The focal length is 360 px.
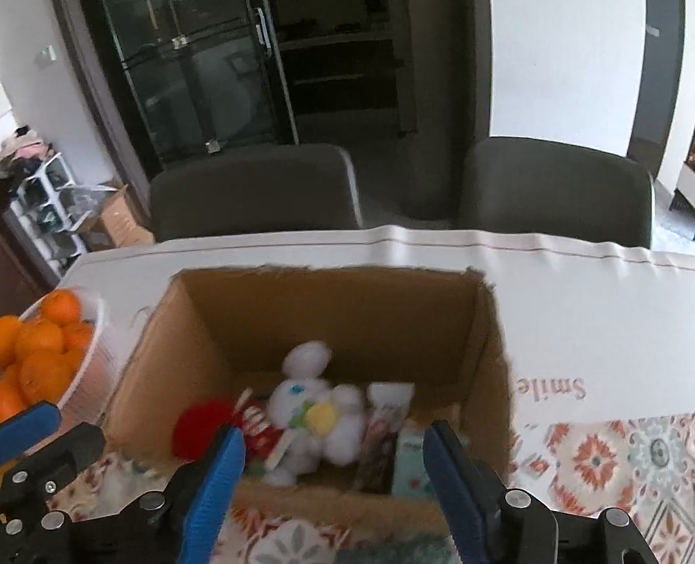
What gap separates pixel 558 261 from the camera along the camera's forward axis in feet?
1.479

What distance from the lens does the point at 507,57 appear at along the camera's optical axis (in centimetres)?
95.0

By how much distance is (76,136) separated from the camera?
4.108 feet

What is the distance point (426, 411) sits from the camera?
0.309 metres

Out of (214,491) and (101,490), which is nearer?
(214,491)

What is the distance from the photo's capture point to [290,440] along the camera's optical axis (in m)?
0.259

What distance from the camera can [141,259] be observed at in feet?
1.882

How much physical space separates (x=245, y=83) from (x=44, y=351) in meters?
1.269

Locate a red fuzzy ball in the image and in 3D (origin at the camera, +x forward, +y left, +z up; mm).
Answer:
(201, 427), at (249, 114, -110)

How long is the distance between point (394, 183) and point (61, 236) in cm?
182.5

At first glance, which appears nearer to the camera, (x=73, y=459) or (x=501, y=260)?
(x=73, y=459)

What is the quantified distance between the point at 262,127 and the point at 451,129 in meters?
0.767

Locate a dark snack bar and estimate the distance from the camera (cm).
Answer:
(380,436), 25.1 cm

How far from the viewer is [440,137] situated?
143.5 cm

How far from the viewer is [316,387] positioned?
11.26 inches

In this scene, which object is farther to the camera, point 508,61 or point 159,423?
point 508,61

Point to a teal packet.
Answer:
[410,459]

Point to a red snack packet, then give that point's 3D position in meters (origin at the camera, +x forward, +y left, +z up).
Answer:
[260,421], at (0.260, 0.068, -0.107)

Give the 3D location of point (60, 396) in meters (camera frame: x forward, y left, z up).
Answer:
(0.281, 0.304, -0.109)

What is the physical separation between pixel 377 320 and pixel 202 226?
0.426 m

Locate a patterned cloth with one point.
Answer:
(681, 477)

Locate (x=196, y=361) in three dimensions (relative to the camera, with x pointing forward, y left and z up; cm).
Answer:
(28.9, 13.1, -6.6)

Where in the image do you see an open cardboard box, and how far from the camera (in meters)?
(315,306), 0.274 meters
